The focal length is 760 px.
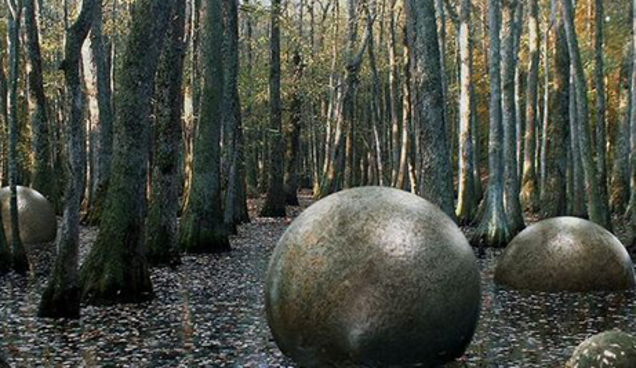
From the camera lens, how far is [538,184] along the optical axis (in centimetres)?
3852

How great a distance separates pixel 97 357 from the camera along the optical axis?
369 inches

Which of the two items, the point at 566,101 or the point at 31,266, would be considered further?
the point at 566,101

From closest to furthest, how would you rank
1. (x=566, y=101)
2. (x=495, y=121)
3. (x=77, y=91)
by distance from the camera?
(x=77, y=91) → (x=495, y=121) → (x=566, y=101)

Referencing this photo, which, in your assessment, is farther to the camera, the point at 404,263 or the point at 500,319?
the point at 500,319

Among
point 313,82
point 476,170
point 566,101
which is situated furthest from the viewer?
point 313,82

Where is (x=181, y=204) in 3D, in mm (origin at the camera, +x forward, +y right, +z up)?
(32670, -5899, -893)

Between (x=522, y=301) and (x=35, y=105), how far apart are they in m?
19.6

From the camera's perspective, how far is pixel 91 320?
1160 centimetres

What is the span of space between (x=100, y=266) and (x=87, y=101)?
58.2 feet

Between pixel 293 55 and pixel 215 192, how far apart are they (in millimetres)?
20569

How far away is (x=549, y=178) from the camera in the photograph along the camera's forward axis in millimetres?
28269

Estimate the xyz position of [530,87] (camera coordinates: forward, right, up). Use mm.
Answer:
(29913, 8175, 3719)

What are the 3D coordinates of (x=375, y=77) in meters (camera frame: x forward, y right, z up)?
(40.12, 3.01, 5.54)

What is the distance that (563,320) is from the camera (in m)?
12.0

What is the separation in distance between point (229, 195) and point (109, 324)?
13087 mm

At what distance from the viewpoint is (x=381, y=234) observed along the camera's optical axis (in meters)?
8.80

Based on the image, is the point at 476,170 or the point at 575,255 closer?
the point at 575,255

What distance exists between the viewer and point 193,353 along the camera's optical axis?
975cm

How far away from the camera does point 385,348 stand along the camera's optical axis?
28.1 ft

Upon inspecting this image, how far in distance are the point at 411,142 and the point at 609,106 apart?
15005 mm

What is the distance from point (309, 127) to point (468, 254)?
54487 mm

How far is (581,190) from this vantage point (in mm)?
24022
